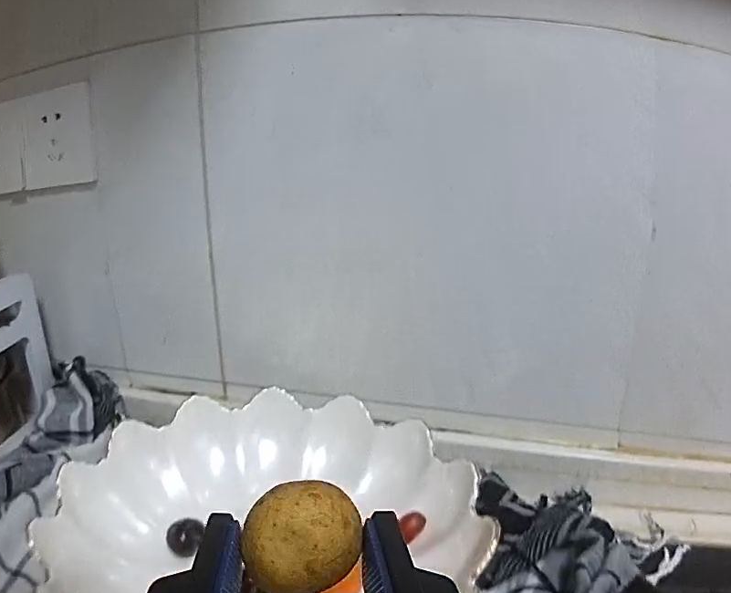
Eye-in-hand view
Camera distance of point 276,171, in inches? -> 16.0
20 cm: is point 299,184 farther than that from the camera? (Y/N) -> Y
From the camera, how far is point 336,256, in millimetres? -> 418
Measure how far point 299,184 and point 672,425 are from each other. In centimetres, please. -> 34.5
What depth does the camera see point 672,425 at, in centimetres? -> 39.7
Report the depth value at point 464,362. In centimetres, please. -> 42.2
